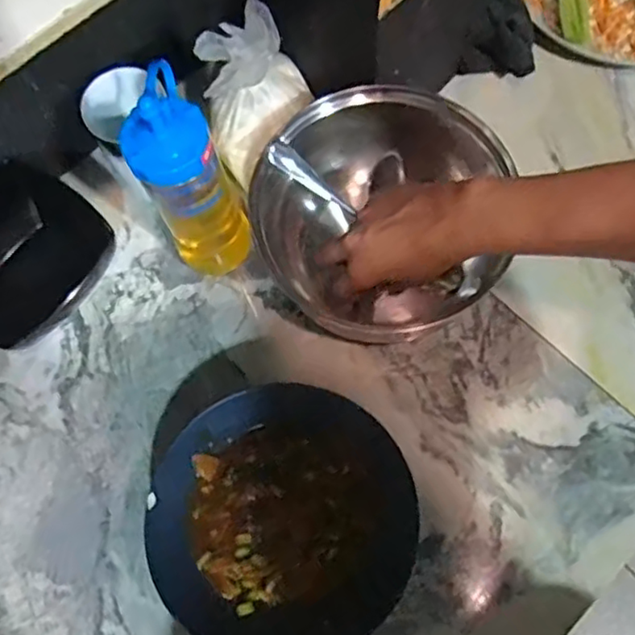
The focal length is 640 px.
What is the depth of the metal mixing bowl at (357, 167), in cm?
53.9
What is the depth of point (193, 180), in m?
0.469
